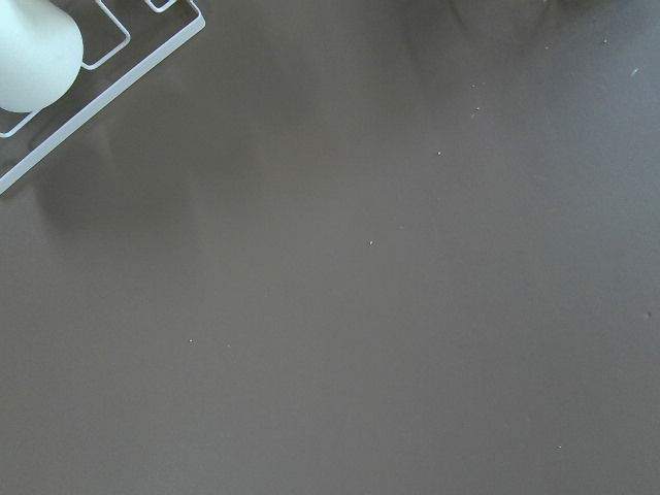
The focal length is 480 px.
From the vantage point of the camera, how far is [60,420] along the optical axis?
377 millimetres

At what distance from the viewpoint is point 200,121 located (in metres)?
0.39

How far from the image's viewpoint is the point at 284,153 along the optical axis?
1.281ft

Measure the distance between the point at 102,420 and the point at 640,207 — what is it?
459 millimetres

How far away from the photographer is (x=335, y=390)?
14.71 inches

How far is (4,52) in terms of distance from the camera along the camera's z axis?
0.27 metres

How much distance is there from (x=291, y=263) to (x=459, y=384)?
0.529 feet

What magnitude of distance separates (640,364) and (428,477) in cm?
18.7

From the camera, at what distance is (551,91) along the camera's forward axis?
39.1cm

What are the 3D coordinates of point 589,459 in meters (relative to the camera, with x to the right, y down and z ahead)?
(0.199, 0.161, 0.367)

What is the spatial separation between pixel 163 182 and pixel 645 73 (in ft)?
1.32

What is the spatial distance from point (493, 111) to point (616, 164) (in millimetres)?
107

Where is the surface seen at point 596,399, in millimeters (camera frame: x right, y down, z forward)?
(206, 116, 370)

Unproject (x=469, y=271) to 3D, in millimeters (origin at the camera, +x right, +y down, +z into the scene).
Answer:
(110, 17, 378)

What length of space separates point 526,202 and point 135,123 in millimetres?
324

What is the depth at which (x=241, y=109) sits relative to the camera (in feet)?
1.29

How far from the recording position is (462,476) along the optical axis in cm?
36.7

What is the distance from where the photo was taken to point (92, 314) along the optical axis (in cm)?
38.3
